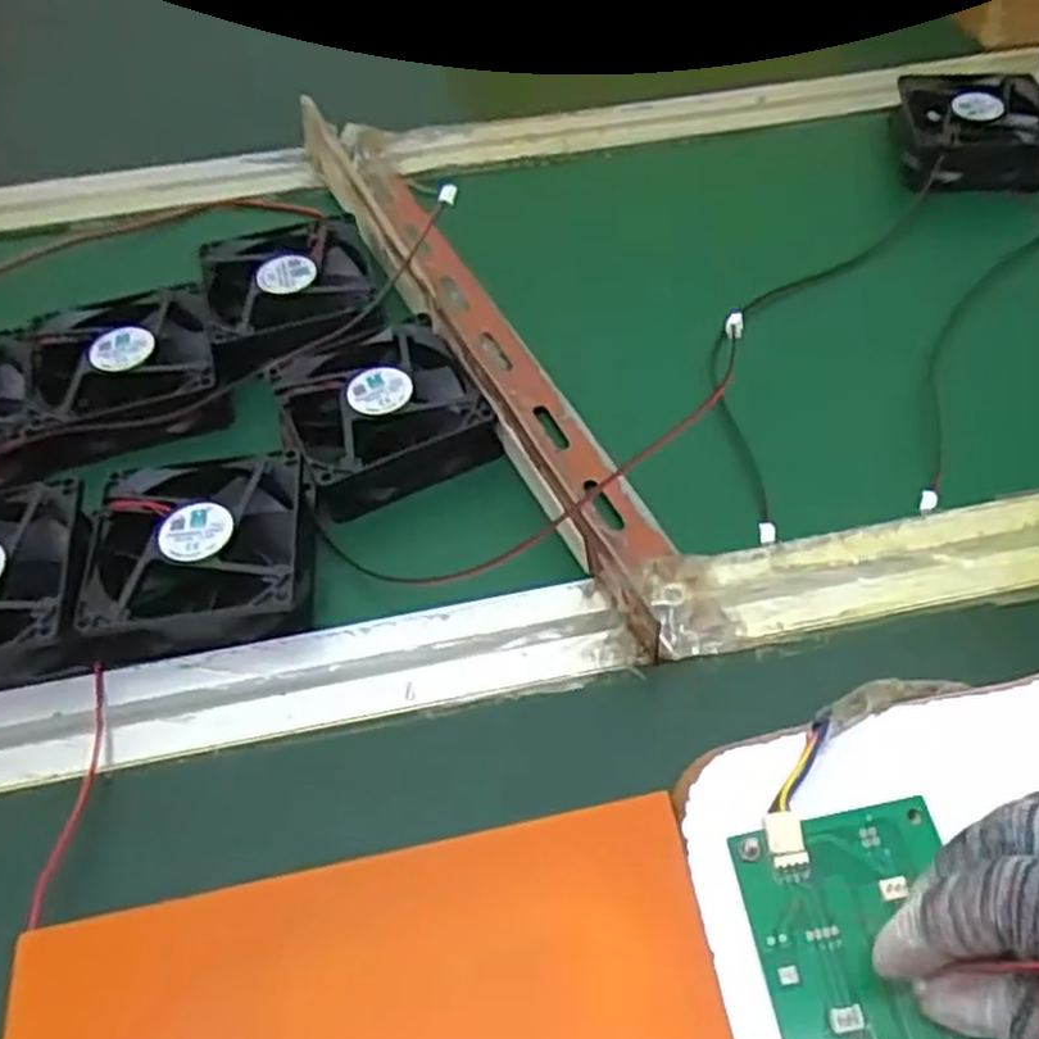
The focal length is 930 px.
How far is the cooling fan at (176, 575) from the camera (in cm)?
37.2
